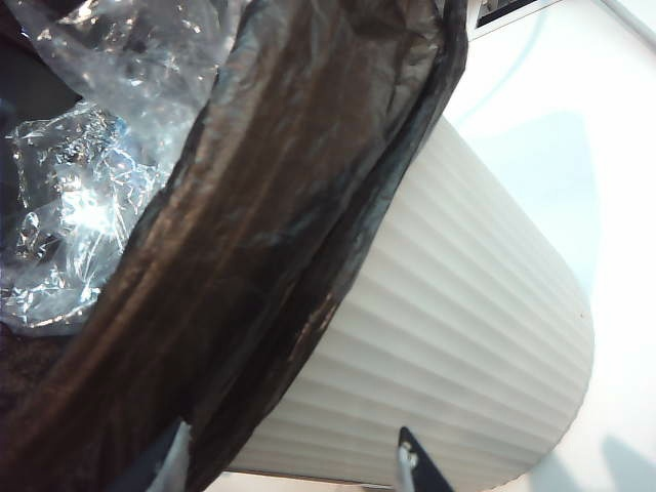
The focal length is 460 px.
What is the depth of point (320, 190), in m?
0.114
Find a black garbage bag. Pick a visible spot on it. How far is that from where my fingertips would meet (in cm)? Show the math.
Where the fingertips would meet: pixel (290, 426), depth ≈ 9.6 cm
Black garbage bag: pixel (233, 277), depth ≈ 10.8 cm
Forward = object depth - fingertip depth = 10.8 - 9.6 = 1.2 cm
Right of the fingertips ≈ -1.4 cm
Down from the fingertips ≈ -3.0 cm
Total distance = √(forward² + right² + down²) = √(1.2² + (-1.4)² + (-3.0)²) = 3.5 cm
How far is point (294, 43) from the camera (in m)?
0.111
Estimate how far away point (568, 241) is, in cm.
31.2
